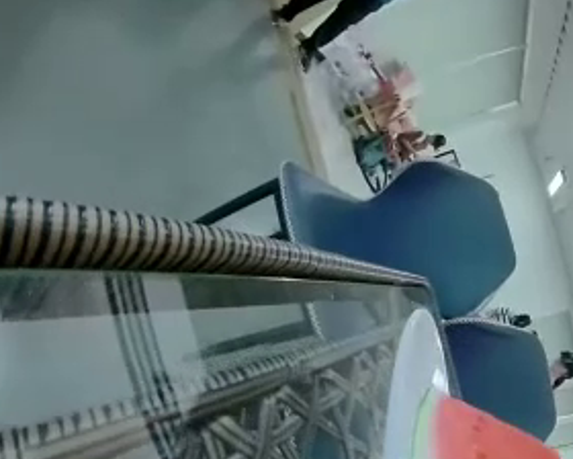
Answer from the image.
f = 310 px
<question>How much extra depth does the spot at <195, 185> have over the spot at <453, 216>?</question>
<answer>Around 296mm.</answer>
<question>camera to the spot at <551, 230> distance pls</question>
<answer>Around 4537mm.</answer>
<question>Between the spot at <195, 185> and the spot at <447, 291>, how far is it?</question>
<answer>Around 876mm.</answer>
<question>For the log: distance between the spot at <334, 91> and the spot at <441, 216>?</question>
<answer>Around 3203mm.</answer>
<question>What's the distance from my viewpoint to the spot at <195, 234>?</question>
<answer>Around 123mm.</answer>
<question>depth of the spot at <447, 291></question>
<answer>Around 750mm.</answer>
